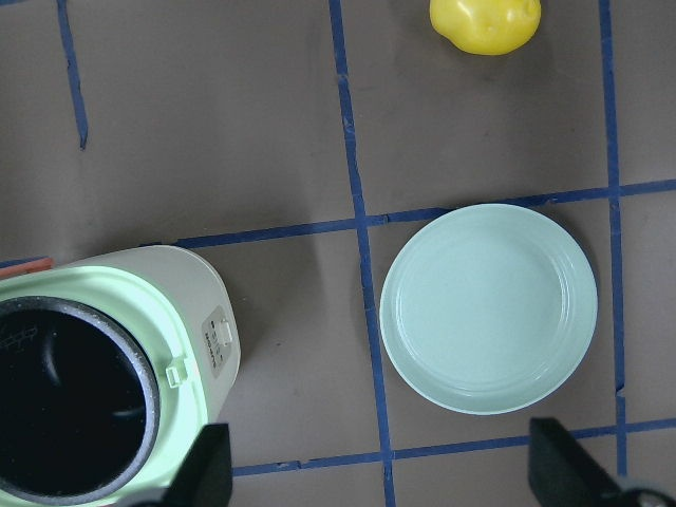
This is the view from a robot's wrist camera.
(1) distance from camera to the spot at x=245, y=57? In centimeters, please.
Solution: 44.3 cm
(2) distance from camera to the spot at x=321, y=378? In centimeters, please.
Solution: 48.8 cm
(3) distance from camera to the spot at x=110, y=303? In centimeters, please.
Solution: 29.2 cm
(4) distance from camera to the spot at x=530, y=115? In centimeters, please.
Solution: 44.9 cm
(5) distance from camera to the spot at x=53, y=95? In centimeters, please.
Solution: 44.9 cm
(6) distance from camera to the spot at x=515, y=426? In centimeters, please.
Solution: 49.4 cm
